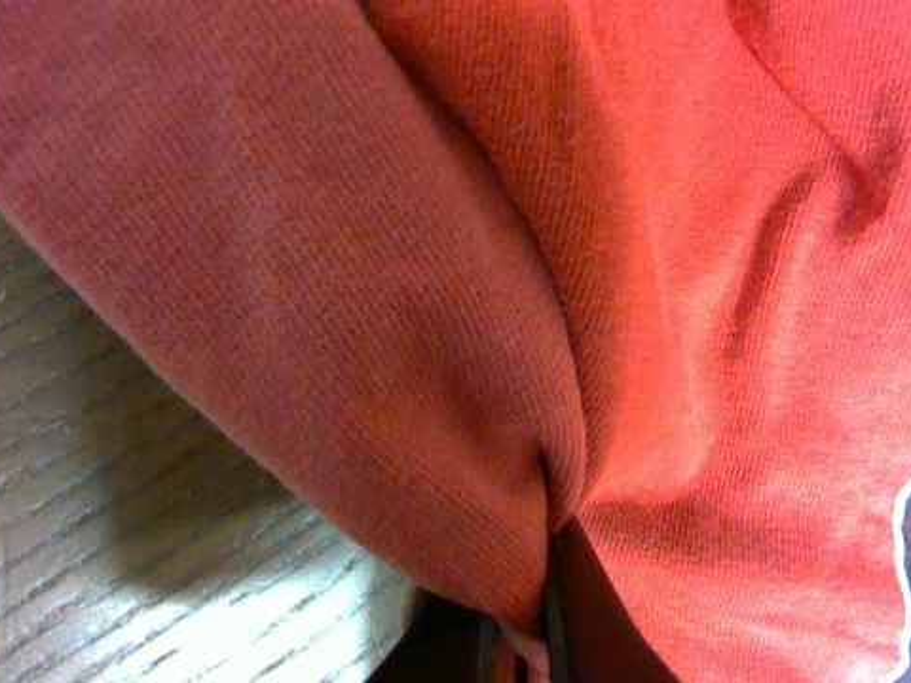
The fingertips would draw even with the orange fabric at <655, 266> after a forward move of 31 mm.
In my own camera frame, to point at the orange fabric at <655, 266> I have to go up.
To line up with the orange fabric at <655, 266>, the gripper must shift right.
